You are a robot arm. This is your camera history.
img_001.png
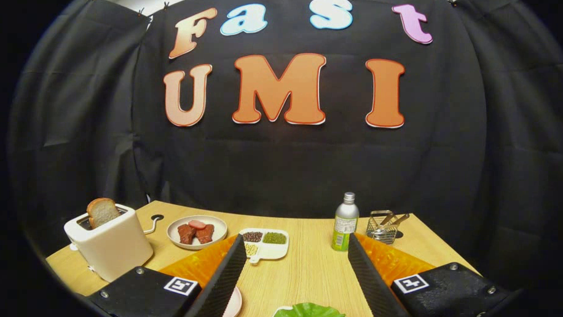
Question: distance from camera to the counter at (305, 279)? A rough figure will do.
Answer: 38 cm

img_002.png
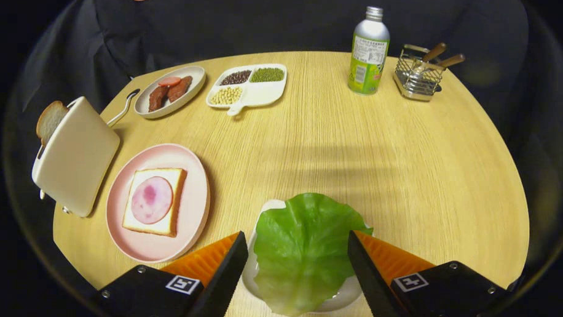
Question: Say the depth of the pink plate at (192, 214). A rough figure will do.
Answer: 24 cm

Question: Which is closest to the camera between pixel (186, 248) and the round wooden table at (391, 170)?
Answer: pixel (186, 248)

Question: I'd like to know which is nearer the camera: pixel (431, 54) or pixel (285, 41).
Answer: pixel (431, 54)

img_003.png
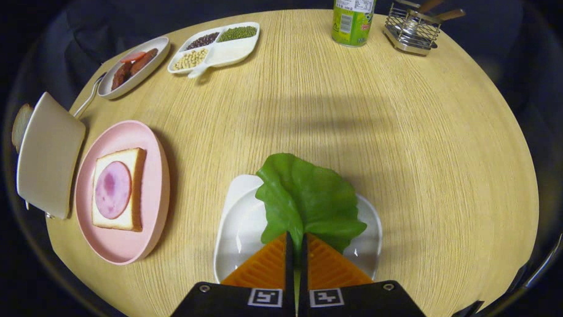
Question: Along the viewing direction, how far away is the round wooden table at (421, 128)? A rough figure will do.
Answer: 19 cm

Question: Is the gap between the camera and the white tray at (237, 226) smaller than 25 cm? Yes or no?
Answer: yes

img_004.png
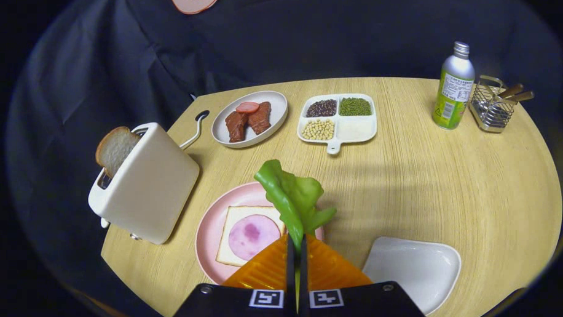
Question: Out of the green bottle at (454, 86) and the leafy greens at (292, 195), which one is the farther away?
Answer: the green bottle

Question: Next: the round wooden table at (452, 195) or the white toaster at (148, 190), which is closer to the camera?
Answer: the round wooden table

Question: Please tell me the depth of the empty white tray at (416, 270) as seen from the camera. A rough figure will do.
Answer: 17 cm

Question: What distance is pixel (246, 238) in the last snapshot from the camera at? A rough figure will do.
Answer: 27 cm

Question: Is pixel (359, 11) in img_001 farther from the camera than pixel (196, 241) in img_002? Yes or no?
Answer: yes

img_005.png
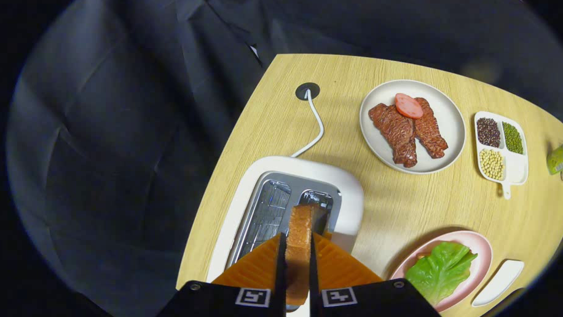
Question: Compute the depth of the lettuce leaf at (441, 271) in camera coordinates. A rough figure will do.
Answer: 18 cm

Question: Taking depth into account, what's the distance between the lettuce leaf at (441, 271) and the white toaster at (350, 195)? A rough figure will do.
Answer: 24 cm

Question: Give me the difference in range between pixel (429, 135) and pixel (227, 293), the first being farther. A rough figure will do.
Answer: 22 cm

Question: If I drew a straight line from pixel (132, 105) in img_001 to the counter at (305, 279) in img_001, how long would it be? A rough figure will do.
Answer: 130 cm

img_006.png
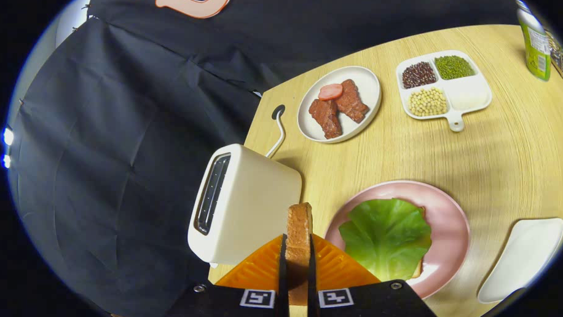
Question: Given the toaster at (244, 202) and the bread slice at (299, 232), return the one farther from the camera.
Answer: the toaster

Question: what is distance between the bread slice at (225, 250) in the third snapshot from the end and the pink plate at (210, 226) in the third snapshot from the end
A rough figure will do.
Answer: 6 cm

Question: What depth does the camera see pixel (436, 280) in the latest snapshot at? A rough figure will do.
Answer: 14 cm

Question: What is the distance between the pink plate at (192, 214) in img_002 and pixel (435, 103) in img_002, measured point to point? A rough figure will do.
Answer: 47 cm

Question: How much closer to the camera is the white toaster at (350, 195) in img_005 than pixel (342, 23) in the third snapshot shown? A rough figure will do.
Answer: 6 cm

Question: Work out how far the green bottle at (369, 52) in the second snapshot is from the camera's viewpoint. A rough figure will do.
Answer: 26 cm

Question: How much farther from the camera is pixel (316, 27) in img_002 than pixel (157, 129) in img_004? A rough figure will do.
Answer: 16 cm

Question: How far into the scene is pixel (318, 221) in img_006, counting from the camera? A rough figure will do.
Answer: 34 cm

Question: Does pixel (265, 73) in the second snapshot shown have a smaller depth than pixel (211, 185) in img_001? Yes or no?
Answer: yes

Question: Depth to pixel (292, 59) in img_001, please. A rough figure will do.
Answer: 71 cm

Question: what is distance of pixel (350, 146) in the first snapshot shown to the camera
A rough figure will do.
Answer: 73 cm

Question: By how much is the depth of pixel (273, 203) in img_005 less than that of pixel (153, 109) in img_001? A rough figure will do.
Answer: 72 cm

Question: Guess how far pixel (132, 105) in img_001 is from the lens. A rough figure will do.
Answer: 94 cm

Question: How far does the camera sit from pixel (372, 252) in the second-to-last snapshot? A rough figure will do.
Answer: 27 cm

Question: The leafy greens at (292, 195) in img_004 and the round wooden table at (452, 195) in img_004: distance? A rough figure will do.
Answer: 26 cm

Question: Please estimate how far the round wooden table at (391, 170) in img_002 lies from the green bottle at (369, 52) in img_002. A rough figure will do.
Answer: 22 cm

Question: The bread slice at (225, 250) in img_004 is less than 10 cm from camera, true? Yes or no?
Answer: no

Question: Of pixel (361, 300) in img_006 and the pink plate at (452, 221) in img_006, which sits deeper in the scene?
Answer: the pink plate at (452, 221) in img_006

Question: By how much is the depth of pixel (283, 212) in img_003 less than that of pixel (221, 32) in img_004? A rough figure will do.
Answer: 46 cm

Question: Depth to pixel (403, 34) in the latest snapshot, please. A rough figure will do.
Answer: 39 cm

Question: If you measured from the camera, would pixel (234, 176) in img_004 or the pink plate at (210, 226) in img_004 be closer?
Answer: the pink plate at (210, 226) in img_004

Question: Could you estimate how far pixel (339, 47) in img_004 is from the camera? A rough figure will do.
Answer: 52 cm

